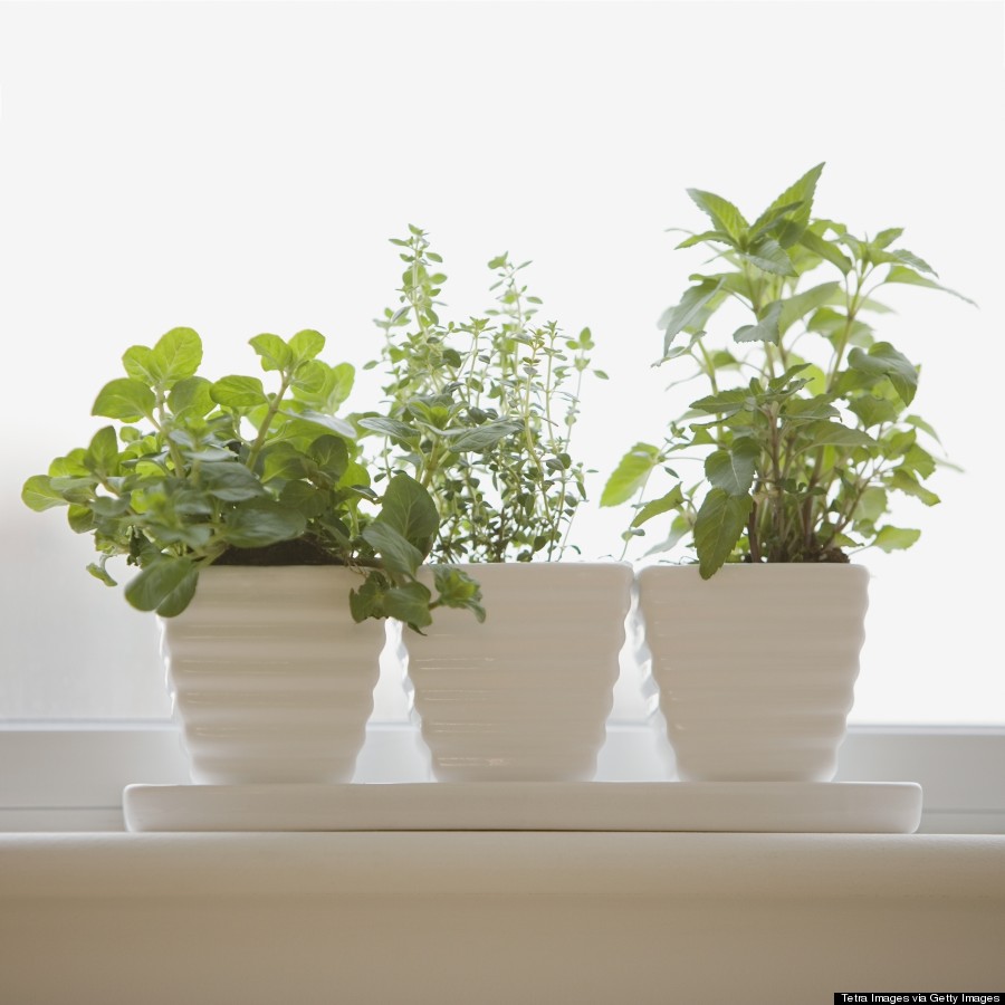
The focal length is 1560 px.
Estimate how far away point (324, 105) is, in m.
0.894
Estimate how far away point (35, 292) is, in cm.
87.7
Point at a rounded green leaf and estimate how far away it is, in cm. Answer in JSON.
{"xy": [719, 528], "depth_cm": 71.6}
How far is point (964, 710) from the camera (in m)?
0.862
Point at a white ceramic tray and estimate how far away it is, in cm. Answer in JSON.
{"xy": [536, 804], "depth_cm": 70.5}
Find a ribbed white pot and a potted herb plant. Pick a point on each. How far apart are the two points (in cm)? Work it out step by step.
Ribbed white pot: pixel (523, 673), depth ≈ 71.9 cm
Potted herb plant: pixel (775, 486), depth ≈ 74.5 cm
Gap in the image plane ≈ 14.8 cm
Depth gap = 74.5 - 71.9 = 2.6 cm
Total distance = √(gap in the image plane² + depth gap²) = √(14.8² + 2.6²) = 15.0 cm
